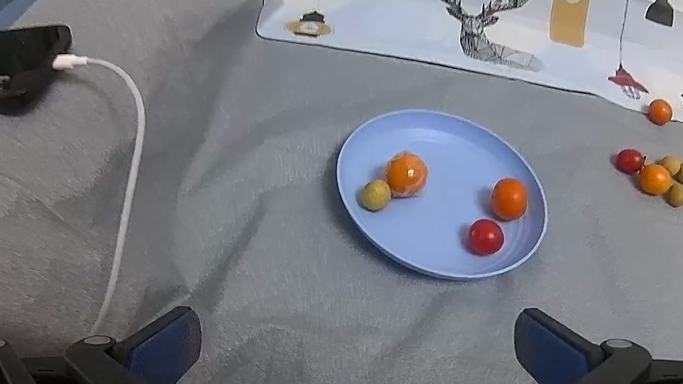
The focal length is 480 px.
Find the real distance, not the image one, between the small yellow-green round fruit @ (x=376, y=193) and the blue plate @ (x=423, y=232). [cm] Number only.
5.3
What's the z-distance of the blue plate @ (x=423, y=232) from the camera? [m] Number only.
0.412
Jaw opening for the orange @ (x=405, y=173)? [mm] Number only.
37
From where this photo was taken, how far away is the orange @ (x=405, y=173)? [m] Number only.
0.414
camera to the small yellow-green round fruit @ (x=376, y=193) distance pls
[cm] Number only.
40.8
